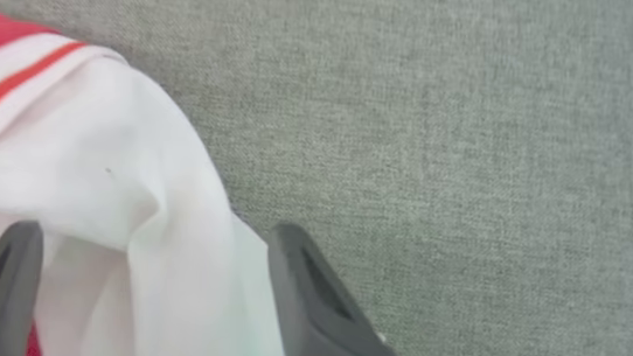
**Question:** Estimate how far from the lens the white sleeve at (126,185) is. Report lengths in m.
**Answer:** 0.108

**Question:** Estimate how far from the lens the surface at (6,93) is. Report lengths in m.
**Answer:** 0.100

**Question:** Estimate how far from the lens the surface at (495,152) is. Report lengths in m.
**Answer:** 0.187

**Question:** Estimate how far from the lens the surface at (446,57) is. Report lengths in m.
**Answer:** 0.188

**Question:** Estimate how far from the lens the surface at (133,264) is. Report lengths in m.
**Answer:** 0.107

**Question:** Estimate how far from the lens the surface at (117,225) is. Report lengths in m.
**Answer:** 0.106

